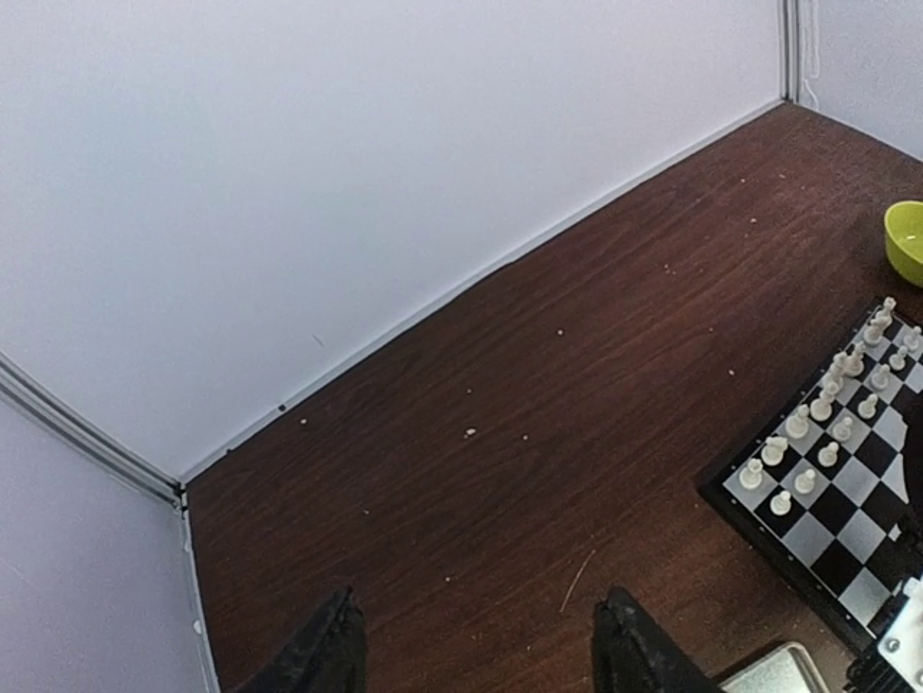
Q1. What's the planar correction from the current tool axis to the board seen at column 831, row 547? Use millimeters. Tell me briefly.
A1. Go 258 millimeters right and 149 millimeters down.

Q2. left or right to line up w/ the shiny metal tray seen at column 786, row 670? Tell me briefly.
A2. For the shiny metal tray, it's right.

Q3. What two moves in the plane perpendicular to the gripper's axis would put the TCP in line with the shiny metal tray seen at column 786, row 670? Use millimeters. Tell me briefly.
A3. Move the gripper 217 millimeters right and 211 millimeters down.

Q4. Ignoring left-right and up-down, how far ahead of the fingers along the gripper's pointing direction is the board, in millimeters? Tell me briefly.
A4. Roughly 129 millimeters.

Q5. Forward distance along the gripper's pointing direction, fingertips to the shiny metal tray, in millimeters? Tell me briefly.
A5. Still 72 millimeters.

